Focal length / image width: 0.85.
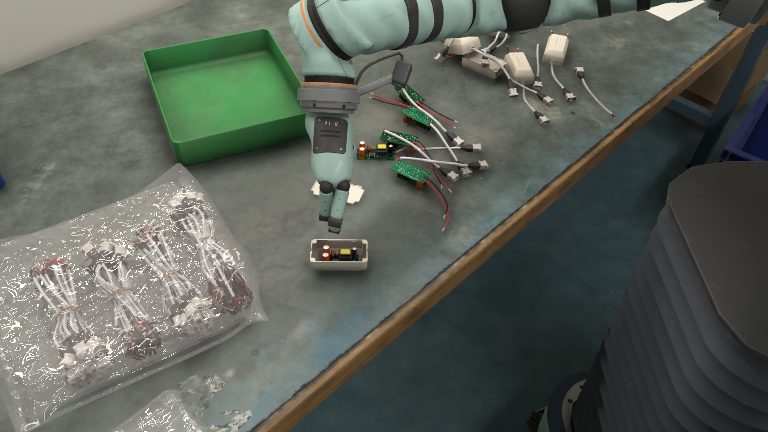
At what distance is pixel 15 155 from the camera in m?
0.89

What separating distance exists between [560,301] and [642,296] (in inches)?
32.95

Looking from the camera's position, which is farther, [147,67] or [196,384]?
[147,67]

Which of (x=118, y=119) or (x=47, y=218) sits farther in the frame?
(x=118, y=119)

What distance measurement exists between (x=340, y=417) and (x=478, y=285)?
0.52m

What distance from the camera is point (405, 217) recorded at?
0.83 meters

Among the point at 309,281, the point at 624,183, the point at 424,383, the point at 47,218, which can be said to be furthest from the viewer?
the point at 624,183

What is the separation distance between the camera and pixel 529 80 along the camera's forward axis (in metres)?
1.04

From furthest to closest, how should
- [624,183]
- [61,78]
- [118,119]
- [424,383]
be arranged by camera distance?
[624,183] > [424,383] > [61,78] > [118,119]

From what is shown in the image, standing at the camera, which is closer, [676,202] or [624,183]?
[676,202]

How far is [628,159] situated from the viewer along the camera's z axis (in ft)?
6.92

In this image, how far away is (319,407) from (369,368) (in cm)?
15.0

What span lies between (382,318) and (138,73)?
1.969ft

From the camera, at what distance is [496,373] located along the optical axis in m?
1.54

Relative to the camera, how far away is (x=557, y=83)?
1047 mm

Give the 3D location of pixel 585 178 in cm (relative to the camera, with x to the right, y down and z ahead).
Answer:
(62.9, -11.7, 203.7)

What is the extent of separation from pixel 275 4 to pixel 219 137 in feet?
1.44

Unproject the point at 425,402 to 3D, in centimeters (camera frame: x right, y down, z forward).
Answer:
(9.4, 42.3, 148.2)

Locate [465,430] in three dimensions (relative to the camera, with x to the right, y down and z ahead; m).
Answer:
(0.180, 0.472, 1.438)

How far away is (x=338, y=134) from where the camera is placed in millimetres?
671

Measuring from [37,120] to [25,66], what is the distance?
153 millimetres

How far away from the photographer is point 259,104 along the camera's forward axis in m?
0.98

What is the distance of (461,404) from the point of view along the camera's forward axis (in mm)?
1482
